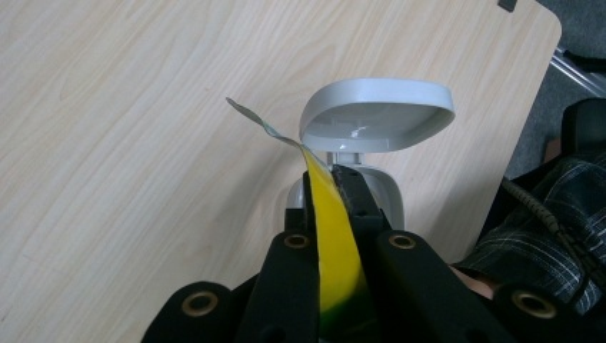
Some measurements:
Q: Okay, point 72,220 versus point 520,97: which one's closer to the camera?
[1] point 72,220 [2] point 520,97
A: [1]
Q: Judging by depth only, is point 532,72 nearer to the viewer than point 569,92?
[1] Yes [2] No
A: [1]
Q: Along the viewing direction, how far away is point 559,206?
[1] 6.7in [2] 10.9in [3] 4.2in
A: [2]
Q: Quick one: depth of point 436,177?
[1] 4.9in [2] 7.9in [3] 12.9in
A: [3]
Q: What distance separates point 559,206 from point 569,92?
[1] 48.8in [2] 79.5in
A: [1]
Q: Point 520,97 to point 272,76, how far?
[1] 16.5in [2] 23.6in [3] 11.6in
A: [3]
